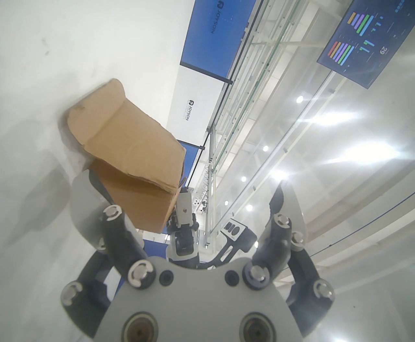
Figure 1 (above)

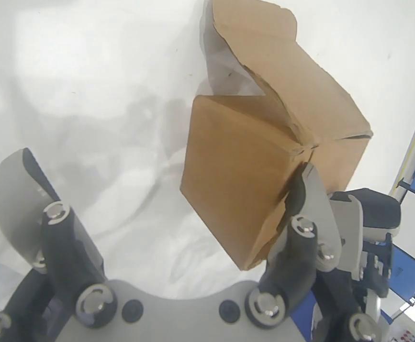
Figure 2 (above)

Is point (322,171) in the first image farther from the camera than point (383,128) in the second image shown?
Yep.
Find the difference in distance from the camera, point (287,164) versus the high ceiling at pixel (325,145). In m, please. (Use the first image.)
0.84
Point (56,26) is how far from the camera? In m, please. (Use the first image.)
0.07
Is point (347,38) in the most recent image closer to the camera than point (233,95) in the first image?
Yep.
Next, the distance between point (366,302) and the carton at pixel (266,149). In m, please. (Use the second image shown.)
0.14
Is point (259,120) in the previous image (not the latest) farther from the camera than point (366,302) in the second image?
Yep.
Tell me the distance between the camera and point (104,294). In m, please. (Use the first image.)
0.07
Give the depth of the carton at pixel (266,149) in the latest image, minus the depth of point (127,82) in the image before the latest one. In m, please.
-0.05
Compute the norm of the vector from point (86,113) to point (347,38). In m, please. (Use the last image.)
0.24
